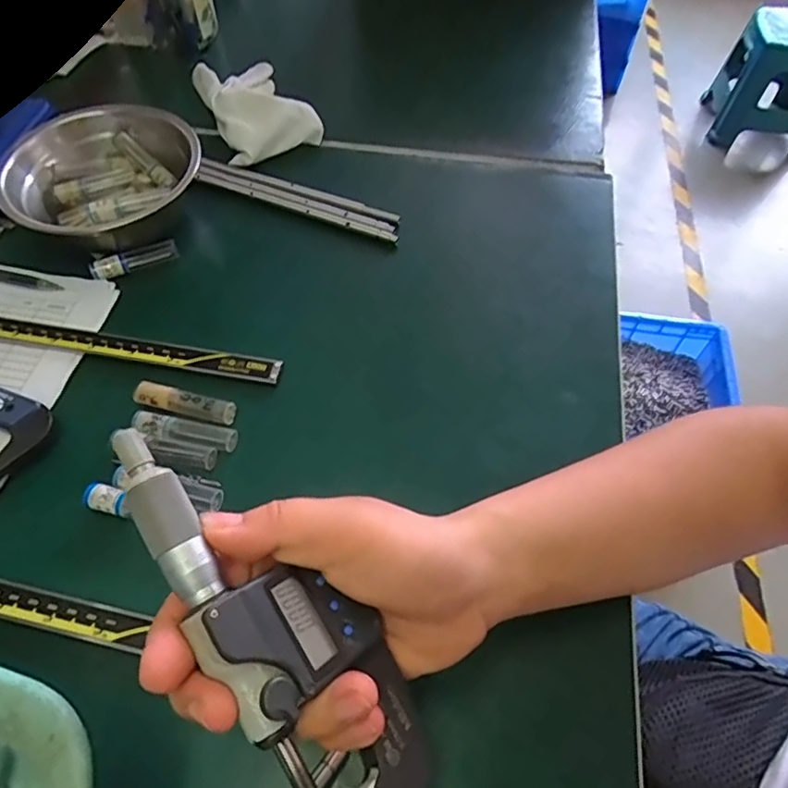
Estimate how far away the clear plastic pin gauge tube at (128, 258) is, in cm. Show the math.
Endpoints: (90, 272), (177, 250)
Physical size ~ 6.2 cm
Size in the image = sqrt((177 - 90)**2 + (272 - 250)**2) = 90 px
Focal length ~ 580 px
Depth = focal length * physical size / size in the image = 580 * 6.2 / 90 = 40.0 cm
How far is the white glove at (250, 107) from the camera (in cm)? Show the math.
Endpoints: (195, 67), (321, 143)
Physical size ~ 12.1 cm
Size in the image = sqrt((321 - 195)**2 + (143 - 67)**2) = 147 px
Depth = focal length * physical size / size in the image = 580 * 12.1 / 147 = 47.7 cm
